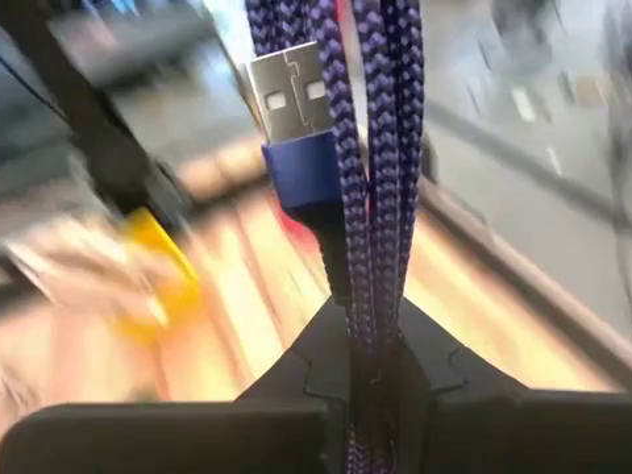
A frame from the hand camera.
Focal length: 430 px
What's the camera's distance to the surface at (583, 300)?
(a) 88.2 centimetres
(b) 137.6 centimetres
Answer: (b)
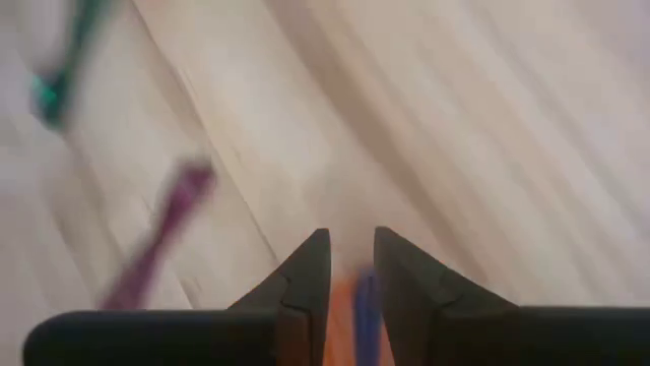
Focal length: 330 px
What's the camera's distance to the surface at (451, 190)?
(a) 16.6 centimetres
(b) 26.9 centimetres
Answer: (b)
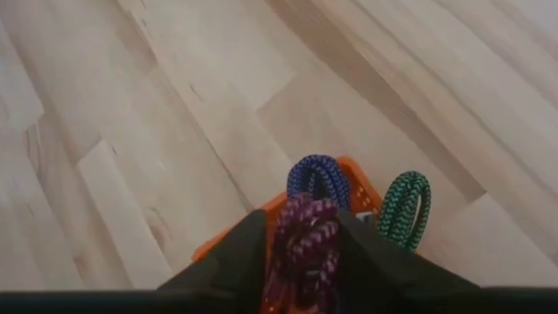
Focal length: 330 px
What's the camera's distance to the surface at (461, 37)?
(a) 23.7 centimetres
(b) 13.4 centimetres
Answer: (a)
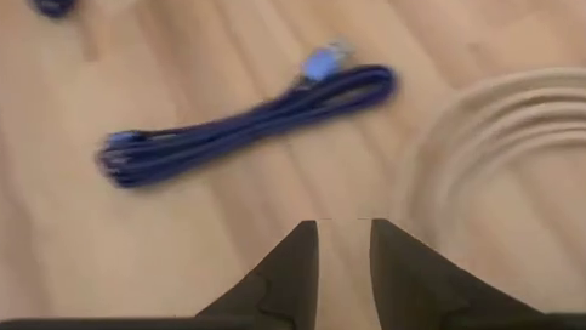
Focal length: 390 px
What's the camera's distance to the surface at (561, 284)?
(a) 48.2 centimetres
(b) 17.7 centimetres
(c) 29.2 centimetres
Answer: (b)
